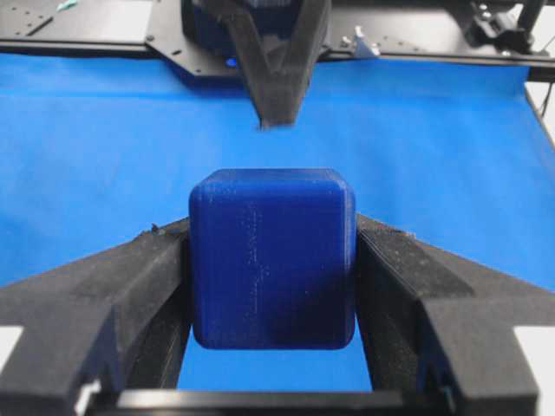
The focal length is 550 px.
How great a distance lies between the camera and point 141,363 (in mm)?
126

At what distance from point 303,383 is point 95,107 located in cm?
33.5

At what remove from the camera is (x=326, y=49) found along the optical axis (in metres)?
0.586

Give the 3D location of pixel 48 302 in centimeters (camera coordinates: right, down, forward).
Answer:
(-3.6, 1.6, 9.1)

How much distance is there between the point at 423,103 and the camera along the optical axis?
573mm

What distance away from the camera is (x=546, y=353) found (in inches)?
3.15

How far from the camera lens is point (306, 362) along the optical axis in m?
0.381

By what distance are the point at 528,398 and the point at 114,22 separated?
2.155 ft

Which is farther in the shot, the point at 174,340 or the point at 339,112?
the point at 339,112

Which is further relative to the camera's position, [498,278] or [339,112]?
[339,112]

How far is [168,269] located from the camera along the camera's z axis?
11.9cm

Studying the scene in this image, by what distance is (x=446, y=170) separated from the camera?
1.674ft

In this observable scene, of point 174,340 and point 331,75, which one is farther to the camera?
point 331,75

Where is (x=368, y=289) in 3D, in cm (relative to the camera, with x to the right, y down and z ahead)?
(2.4, 2.0, 13.3)

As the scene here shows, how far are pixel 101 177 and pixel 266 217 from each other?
39.2cm

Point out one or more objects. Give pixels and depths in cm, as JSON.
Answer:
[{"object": "black base plate", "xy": [105, 35], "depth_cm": 62.6}]

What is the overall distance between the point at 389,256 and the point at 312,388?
277 millimetres

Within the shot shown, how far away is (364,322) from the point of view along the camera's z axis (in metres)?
0.139
